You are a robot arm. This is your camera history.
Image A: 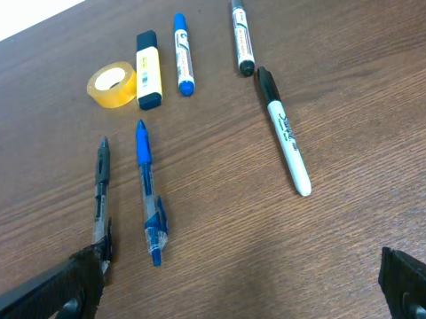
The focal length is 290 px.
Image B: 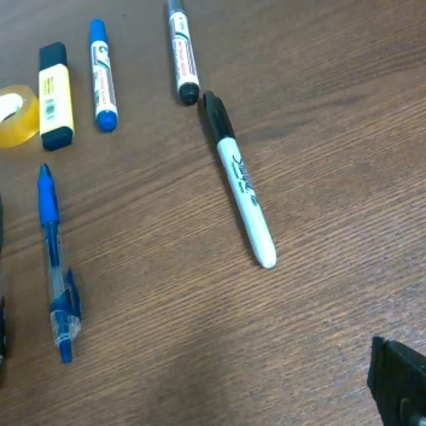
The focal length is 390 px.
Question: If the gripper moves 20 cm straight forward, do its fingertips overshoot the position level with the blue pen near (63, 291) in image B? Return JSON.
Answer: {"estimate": true}

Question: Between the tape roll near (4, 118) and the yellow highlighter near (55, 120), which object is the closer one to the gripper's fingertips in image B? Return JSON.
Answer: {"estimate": "yellow highlighter"}

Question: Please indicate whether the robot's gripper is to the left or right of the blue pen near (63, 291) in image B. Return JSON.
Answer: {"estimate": "right"}

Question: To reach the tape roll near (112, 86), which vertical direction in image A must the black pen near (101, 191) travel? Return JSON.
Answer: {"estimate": "up"}

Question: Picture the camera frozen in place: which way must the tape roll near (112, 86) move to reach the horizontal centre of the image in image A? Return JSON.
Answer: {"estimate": "right"}

